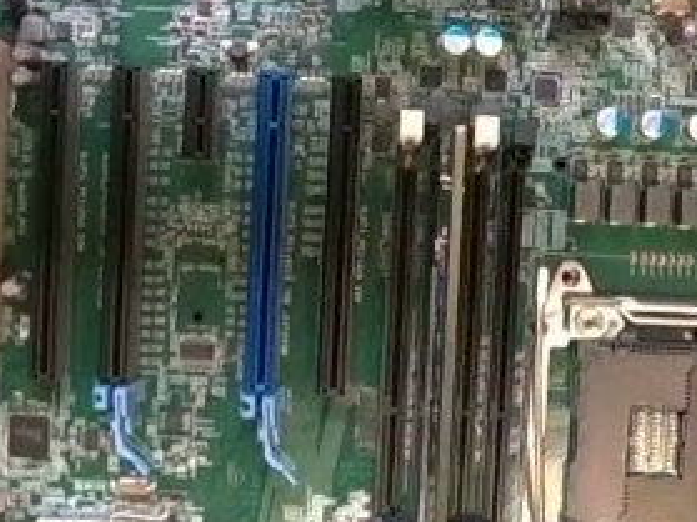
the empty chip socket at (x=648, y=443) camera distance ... 287mm
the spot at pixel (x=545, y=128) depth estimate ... 286mm
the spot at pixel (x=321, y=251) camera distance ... 285mm
